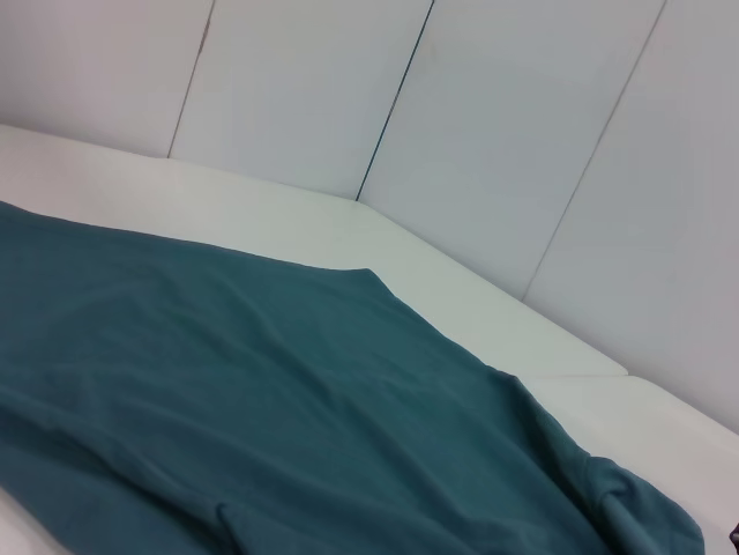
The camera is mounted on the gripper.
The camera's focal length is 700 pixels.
(1) How much further from the camera does the spot at pixel (732, 267) appear to be than the spot at pixel (143, 371)? Give it in millimetres. A rough figure will do. Return JSON.
Solution: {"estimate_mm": 420}
(2) How much further from the camera does the spot at pixel (569, 343) appear to be than the spot at pixel (337, 340)? Give it in millimetres. A rough figure will do. Return JSON.
Solution: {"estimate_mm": 316}
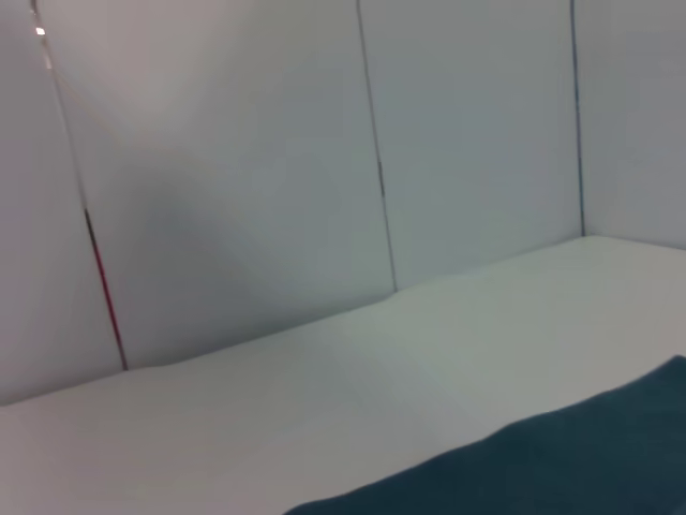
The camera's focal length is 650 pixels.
(3) How much further from the camera does the spot at pixel (158, 78) appear to be than the spot at pixel (264, 486)? Give it in millimetres. A rough figure will do. Return JSON.
Solution: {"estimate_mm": 237}
